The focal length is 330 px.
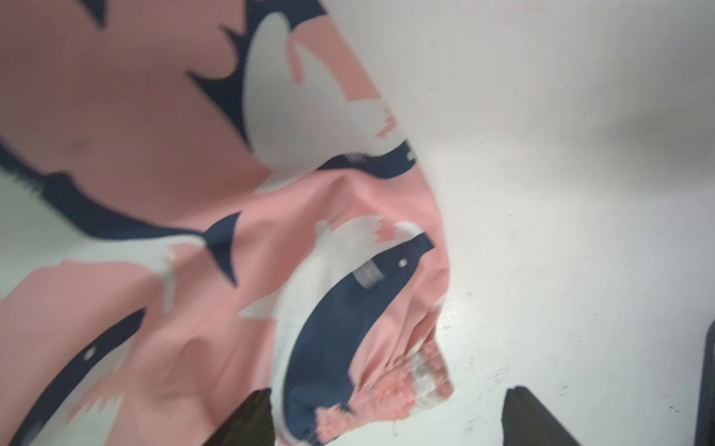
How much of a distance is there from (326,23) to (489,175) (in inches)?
4.93

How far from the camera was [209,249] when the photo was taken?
18.3 cm

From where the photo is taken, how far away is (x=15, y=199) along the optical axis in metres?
0.167

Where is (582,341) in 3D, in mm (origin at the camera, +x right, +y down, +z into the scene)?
(175, 86, 240)

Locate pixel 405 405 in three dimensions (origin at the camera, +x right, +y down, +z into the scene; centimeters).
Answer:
(3.3, 11.3, 21.8)

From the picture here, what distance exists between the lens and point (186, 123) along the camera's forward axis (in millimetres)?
172

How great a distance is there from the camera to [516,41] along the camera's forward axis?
19.1 cm

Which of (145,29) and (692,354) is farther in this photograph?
(692,354)

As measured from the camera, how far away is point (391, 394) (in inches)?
8.43

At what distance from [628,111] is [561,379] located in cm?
19.4

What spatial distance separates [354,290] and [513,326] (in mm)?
121

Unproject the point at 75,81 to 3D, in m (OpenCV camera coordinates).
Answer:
(-0.125, -0.060, 0.162)

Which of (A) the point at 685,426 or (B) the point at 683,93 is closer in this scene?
(B) the point at 683,93

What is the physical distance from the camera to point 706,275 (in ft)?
0.829

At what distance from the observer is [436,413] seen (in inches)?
8.96

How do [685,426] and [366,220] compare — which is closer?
[366,220]

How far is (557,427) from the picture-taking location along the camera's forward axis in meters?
0.072

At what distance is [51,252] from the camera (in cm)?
17.3

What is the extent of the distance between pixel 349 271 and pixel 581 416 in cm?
23.0

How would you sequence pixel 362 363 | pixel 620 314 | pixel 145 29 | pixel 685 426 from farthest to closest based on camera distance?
pixel 685 426 > pixel 620 314 > pixel 362 363 > pixel 145 29

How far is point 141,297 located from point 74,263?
32 millimetres

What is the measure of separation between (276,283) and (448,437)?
16.2 cm

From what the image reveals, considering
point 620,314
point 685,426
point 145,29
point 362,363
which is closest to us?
point 145,29
